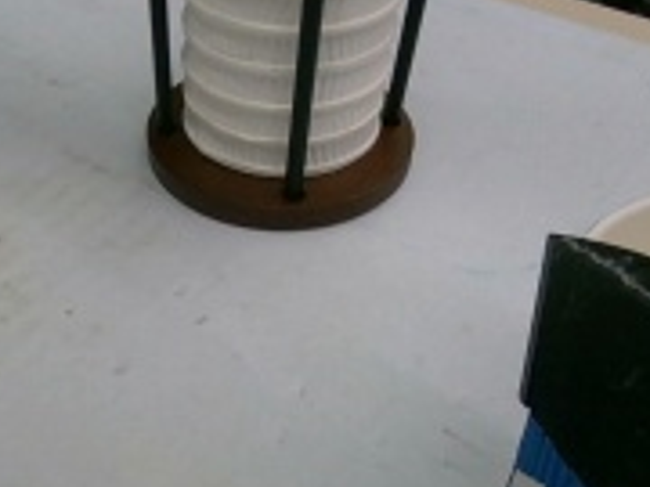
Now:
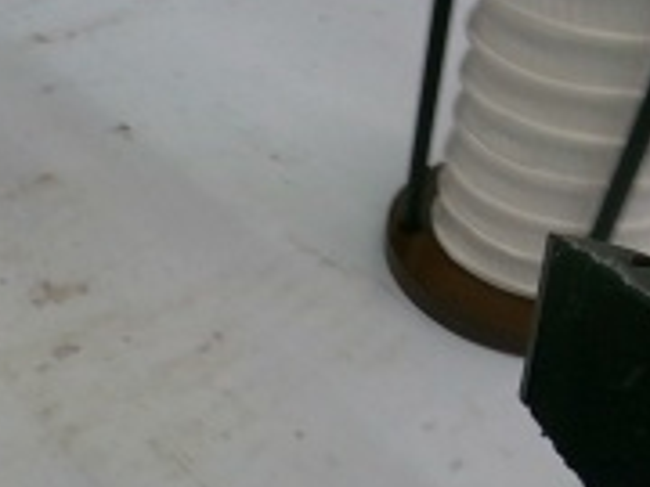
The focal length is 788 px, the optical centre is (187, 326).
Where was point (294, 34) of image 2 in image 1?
out of view
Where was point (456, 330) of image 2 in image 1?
[207, 213]
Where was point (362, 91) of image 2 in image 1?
[136, 18]
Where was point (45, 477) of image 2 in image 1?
out of view
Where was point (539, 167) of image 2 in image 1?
[247, 59]
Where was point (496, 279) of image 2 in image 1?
[236, 165]
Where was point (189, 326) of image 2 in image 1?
out of view
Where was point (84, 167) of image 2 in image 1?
out of view
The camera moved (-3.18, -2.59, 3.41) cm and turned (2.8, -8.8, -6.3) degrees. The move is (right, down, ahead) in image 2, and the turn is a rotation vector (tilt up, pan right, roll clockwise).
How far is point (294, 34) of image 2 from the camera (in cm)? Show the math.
Match in image 1: out of view, so can't triangulate
Estimated depth ≈ 42.9 cm
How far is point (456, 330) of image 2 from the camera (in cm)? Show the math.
Match in image 1: (207, 213)
Lens distortion: small
With the camera's turn undone = (207, 213) rotated by (-2.8, 8.8, 6.3) degrees = (339, 260)
Disparity in x = 339 − 456 = -117 px
Pixels from centre = 339 − 187 = 152 px
Depth = (focal length × move right − pixels from centre × move ahead) / disparity = (788 × (-3.18) − 152 × 3.41) / (-117) = (-2505.84 − 518.32) / (-117) = -3024.16 / (-117) = 25.8 cm
